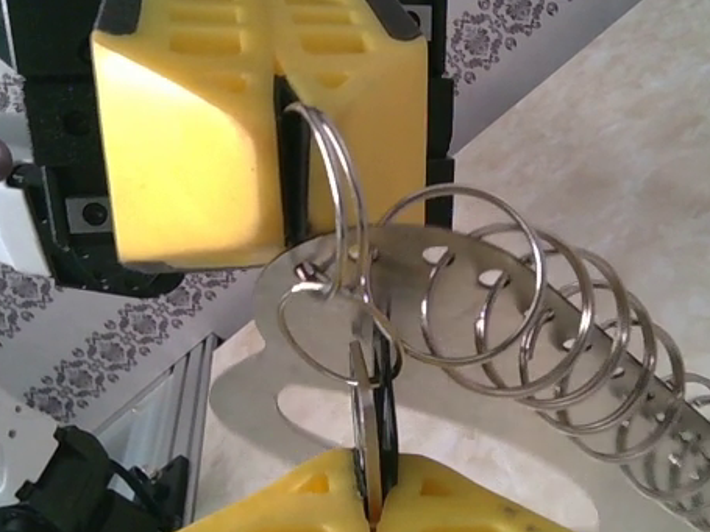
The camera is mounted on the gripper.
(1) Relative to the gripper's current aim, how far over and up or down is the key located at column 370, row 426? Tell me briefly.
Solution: 0.1 centimetres left and 1.8 centimetres up, then it's aligned.
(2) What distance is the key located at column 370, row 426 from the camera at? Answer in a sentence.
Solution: I'd estimate 8.0 centimetres.
